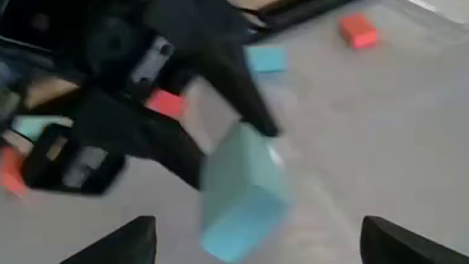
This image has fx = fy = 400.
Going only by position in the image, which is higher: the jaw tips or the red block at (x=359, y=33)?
The red block at (x=359, y=33)
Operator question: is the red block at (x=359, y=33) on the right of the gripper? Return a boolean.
True
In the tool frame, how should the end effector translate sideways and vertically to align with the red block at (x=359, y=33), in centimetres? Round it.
16 right / 4 up
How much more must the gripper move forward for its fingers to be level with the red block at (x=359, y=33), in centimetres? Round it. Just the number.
42
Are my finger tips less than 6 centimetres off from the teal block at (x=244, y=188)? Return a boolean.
True
